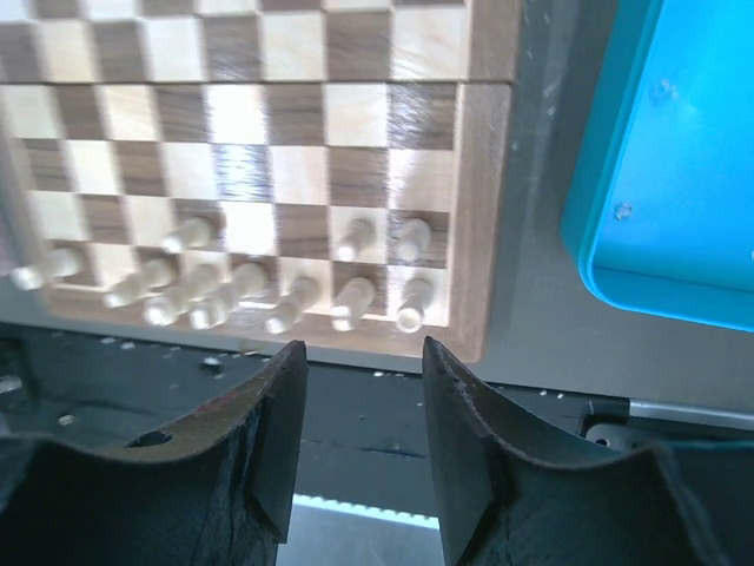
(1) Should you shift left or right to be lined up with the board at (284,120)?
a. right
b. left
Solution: b
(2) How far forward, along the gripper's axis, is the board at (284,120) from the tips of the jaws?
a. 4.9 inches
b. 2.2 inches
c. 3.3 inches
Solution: a
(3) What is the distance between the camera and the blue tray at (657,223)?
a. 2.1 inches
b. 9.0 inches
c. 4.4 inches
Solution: b
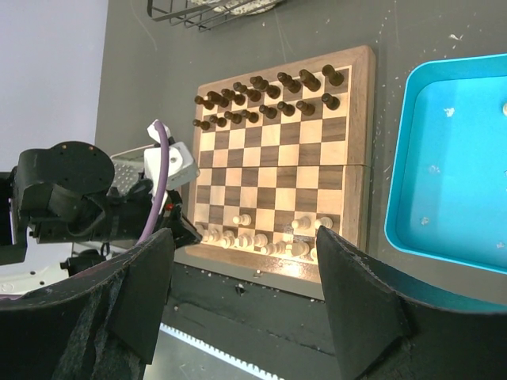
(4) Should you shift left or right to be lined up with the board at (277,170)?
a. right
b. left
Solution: a
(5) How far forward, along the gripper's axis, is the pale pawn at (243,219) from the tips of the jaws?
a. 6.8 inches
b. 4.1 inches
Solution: a
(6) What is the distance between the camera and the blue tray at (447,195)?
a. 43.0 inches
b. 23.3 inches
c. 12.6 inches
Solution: c
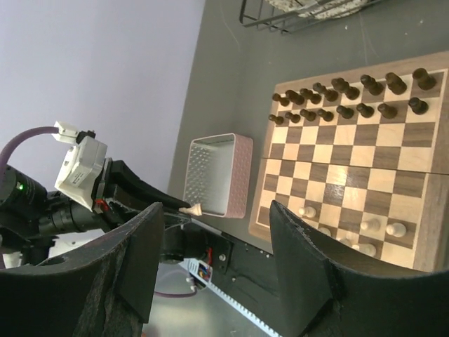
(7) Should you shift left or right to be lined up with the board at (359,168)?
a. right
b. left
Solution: a
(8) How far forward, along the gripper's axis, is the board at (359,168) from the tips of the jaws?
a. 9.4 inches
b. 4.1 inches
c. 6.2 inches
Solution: c
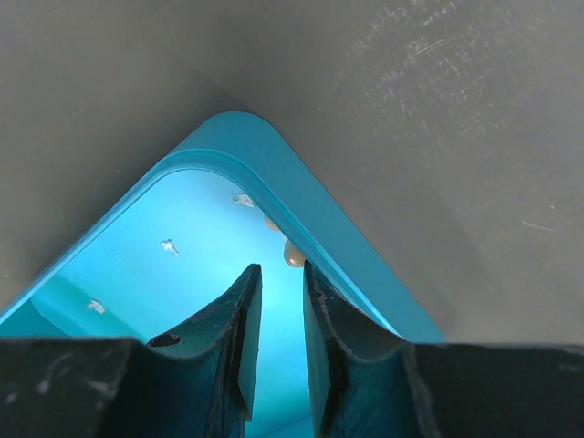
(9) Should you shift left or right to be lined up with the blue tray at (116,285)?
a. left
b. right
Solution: a
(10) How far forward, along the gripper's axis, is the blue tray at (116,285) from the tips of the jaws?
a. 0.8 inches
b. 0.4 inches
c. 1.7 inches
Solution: a
